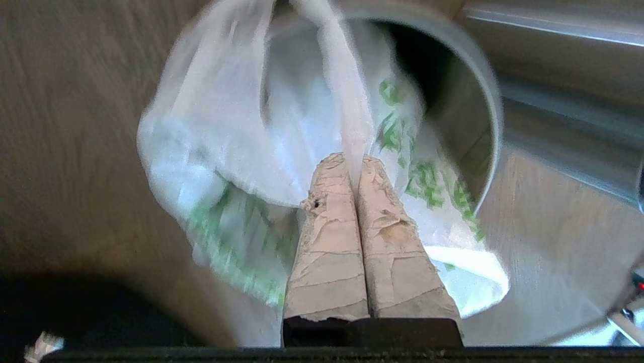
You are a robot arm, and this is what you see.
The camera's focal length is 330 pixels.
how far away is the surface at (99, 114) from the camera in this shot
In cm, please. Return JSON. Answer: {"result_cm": 42.0}
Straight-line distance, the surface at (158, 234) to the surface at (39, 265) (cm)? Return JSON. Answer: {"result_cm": 18.2}
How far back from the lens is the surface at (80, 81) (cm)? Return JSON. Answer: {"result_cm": 39.7}
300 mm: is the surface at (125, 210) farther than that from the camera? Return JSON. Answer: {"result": true}
